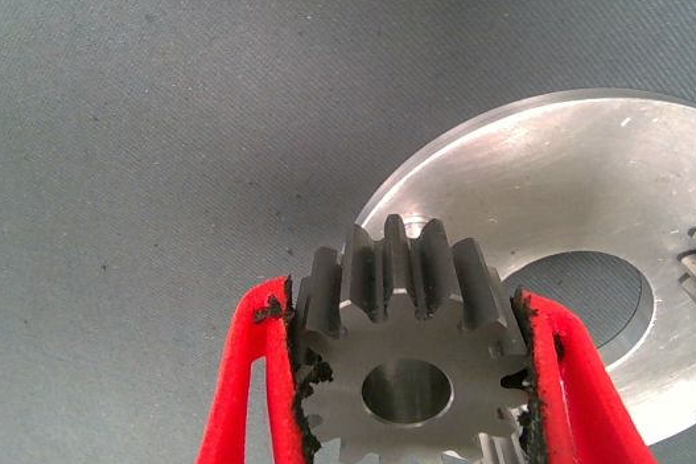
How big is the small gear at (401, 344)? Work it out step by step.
True size ≈ 3.6 cm
Endpoints: (295, 341), (524, 348)
Size in the image = √((524 - 295)² + (348 - 341)²) = 229 px
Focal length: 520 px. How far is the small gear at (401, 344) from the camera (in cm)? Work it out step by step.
Depth = focal length × true size / size in the image = 520 × 3.6 / 229 = 8.2 cm
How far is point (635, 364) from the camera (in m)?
0.162
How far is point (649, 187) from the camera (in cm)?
13.4
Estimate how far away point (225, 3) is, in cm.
12.1
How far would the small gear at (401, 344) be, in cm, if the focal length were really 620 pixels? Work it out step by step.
Depth = focal length × true size / size in the image = 620 × 3.6 / 229 = 9.7 cm
